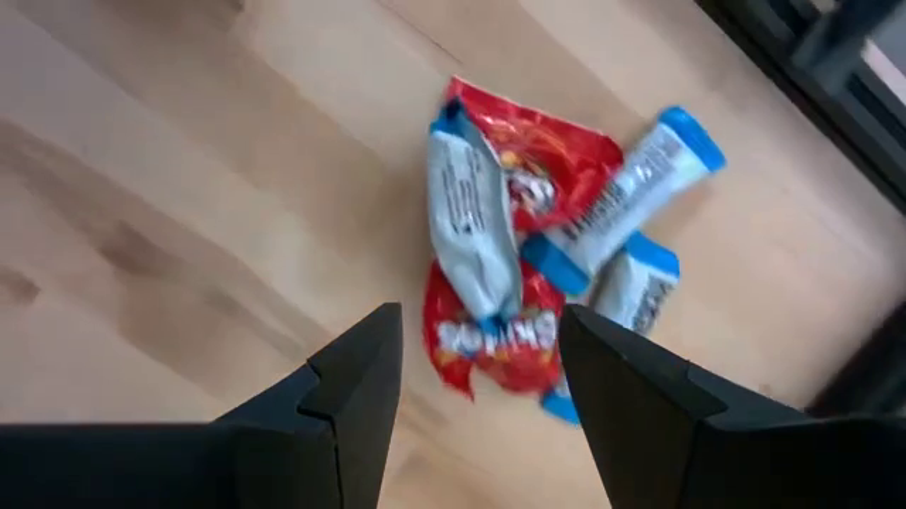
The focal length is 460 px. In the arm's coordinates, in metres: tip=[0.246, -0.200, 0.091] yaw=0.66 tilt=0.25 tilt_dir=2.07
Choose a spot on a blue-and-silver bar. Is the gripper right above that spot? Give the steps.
Blue-and-silver bar: at (472, 214)
Going straight down, the gripper lands at: (470, 279)
Error right in the image ~ 0.000 m
Error up in the image ~ 0.025 m
Image right, in the arm's axes = (cos(yaw), sin(yaw)) = (cos(0.66), sin(0.66)) = (0.790, 0.613)
Image up, in the arm's axes = (-sin(yaw), cos(yaw)) = (-0.613, 0.790)
Move = error right * image right + error up * image up = 0.000 * (0.790, 0.613) + 0.025 * (-0.613, 0.790) = (-0.015, 0.020) m
New position = tip + move = (0.246, -0.200) + (-0.015, 0.020) = (0.231, -0.180) m
Distance to move = sqrt((-0.015)**2 + 0.020**2) = 0.025 m
Lined up (within 0.02 m)? 0.025 >= 0.02, so no
